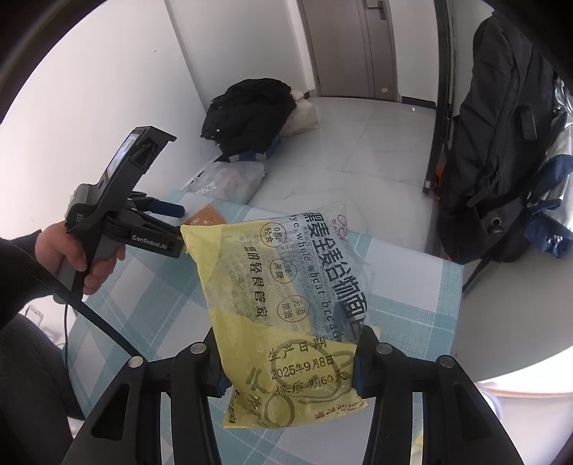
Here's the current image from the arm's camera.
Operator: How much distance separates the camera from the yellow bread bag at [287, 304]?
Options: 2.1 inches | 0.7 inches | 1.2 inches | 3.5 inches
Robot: 3.5 inches
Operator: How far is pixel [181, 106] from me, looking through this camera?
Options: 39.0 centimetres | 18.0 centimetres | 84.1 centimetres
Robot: 84.1 centimetres
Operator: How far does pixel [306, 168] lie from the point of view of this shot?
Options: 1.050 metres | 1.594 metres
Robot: 1.050 metres
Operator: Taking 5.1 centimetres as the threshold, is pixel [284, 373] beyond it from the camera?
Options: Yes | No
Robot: Yes
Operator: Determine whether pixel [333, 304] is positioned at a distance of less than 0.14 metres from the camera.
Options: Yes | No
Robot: Yes
